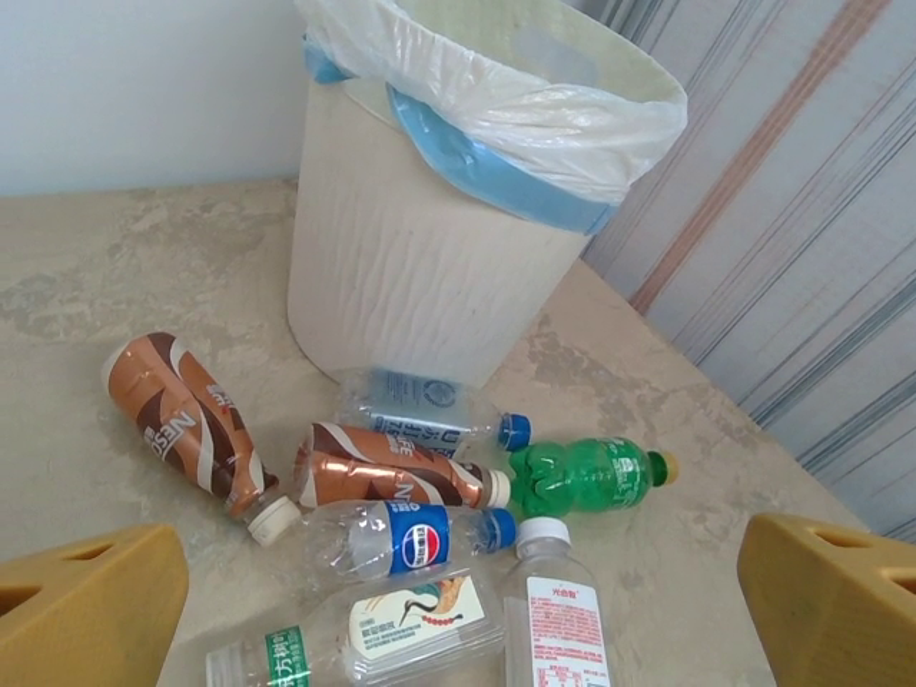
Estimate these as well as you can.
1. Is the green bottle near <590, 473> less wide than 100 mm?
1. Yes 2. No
1. Yes
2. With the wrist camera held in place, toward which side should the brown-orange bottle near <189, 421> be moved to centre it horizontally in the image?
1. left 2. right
2. right
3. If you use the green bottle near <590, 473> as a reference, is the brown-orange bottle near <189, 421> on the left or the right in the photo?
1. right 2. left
2. left
